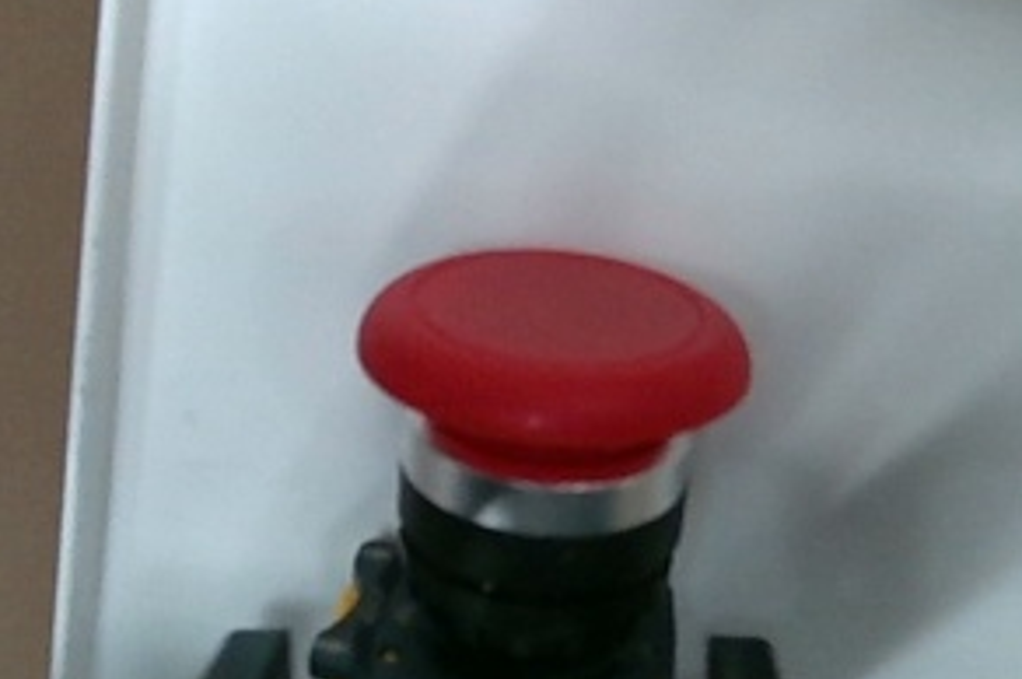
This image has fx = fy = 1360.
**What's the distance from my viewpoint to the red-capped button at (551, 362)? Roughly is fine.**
approx. 5 inches

